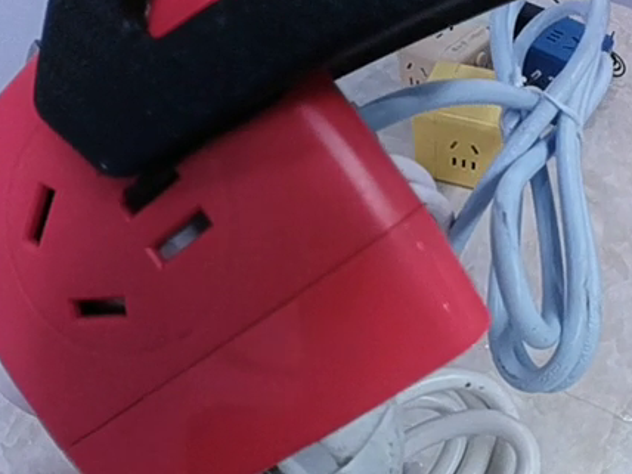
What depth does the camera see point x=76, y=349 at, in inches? The camera is 2.3 in from point x=76, y=349.
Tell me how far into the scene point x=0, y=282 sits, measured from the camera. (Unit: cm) Roughly 6.0 cm.
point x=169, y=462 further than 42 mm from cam Yes.
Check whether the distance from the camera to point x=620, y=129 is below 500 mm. Yes.
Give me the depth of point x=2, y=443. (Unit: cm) Maybe 27.9 cm.
